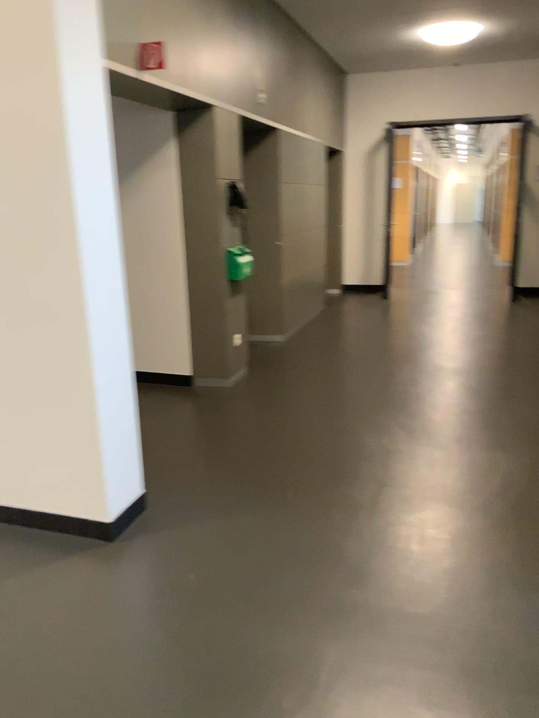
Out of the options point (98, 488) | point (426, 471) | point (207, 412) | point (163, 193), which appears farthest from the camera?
point (163, 193)

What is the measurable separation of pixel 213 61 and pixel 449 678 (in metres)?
3.94

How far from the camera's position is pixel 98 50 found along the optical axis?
92.3 inches

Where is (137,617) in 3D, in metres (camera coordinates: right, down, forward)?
(-0.48, 0.93, 2.14)

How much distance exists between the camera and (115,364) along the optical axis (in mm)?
2617

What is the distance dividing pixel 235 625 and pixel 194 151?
3.32 meters

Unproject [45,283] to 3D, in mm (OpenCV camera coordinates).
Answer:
(-910, -297, 2402)

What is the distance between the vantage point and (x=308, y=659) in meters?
1.92

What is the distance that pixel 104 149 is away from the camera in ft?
7.93

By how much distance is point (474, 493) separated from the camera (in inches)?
116

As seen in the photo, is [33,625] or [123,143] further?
[123,143]

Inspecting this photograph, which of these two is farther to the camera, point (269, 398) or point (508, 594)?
point (269, 398)

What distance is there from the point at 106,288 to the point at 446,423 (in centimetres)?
237

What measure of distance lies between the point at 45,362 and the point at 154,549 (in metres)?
0.92

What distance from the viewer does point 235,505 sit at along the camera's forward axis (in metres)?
2.91

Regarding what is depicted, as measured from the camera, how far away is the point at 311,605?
217cm

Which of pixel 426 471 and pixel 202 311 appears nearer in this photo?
pixel 426 471

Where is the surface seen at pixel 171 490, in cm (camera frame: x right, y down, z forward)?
(-51, 69, 306)

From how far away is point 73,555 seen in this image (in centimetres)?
253

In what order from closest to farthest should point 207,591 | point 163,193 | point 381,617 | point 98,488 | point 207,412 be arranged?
point 381,617 < point 207,591 < point 98,488 < point 207,412 < point 163,193

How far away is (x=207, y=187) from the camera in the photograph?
440cm

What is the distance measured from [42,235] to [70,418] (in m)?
0.76

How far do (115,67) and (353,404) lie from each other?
2591 mm
